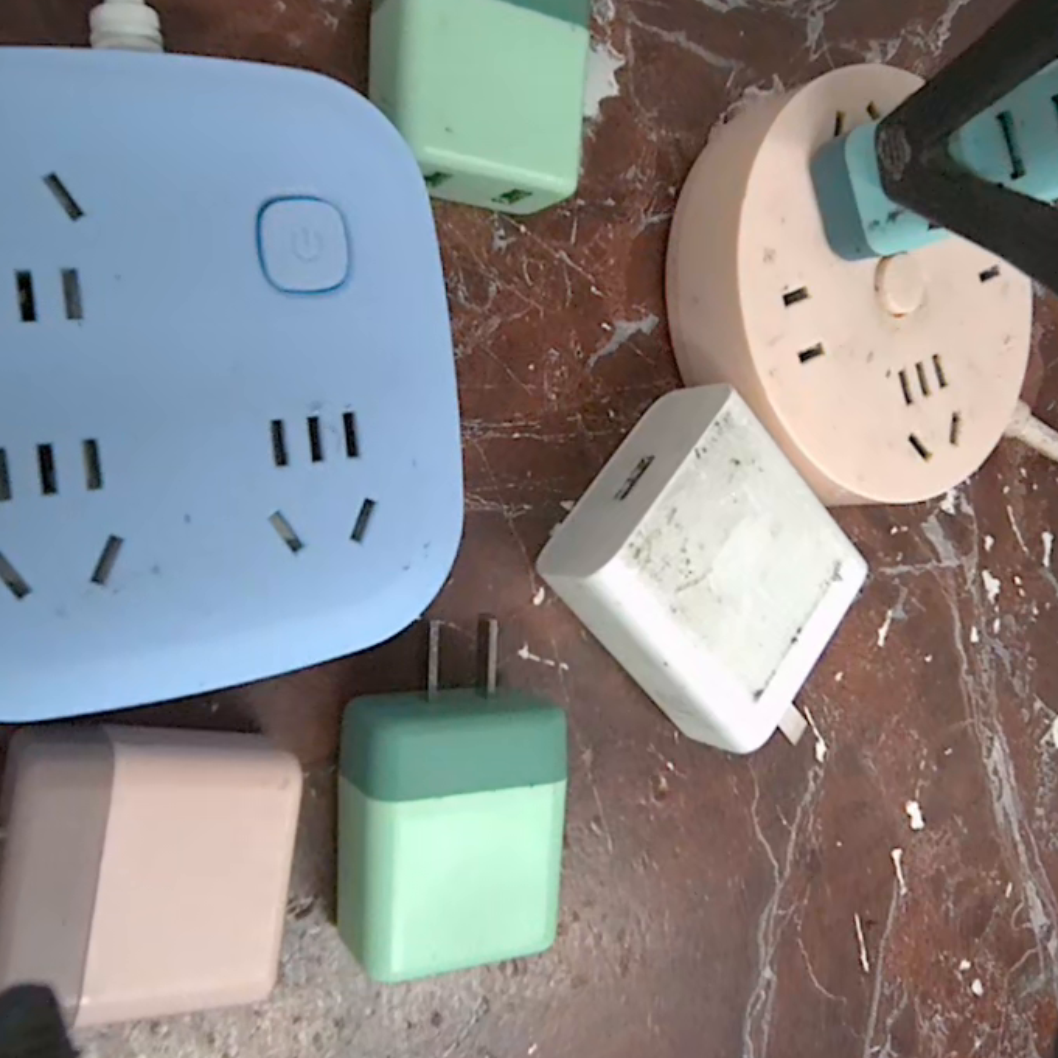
Operator: If this photo were flipped left to right, which half would the white adapter near (696, 560) appear in, right or left?
A: right
B: left
Robot: B
Operator: Does a tool sliding straight from the white adapter near (696, 560) to the green plug near (448, 760) move toward the image's right edge?
A: no
B: yes
Robot: A
